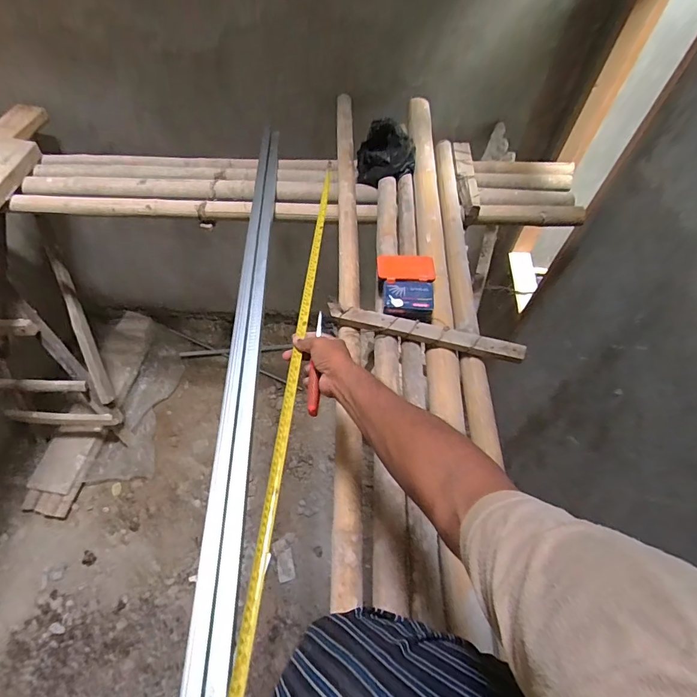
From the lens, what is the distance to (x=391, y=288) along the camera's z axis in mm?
961

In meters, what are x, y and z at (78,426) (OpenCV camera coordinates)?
(-1.437, 0.416, 2.139)

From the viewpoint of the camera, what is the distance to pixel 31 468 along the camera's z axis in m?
2.130

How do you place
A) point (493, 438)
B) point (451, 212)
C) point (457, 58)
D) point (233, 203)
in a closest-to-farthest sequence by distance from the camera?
point (493, 438)
point (451, 212)
point (233, 203)
point (457, 58)

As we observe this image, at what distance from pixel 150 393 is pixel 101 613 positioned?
1.139 metres

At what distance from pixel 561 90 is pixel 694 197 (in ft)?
2.820

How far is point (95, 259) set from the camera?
7.921 feet

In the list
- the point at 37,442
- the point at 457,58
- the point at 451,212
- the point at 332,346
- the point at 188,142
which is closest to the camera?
the point at 332,346

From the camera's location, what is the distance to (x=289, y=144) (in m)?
1.663

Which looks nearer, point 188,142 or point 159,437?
point 188,142

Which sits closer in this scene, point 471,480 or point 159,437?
point 471,480

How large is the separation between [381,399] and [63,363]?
184.7 cm

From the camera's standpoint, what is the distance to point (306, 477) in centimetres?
217.1

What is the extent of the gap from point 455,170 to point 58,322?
2.086m

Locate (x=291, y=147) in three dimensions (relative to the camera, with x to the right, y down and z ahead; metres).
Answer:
(-0.235, -0.833, 1.666)

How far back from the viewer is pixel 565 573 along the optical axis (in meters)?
0.224

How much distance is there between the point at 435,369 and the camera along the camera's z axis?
0.899 m

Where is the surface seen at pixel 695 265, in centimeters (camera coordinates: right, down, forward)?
(74.6, -17.9, 86.5)

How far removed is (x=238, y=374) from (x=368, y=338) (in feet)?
1.030

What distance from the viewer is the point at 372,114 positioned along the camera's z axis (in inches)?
63.47

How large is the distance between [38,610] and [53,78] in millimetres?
2317

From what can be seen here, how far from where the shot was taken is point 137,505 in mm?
2100

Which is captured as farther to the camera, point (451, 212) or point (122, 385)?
point (122, 385)
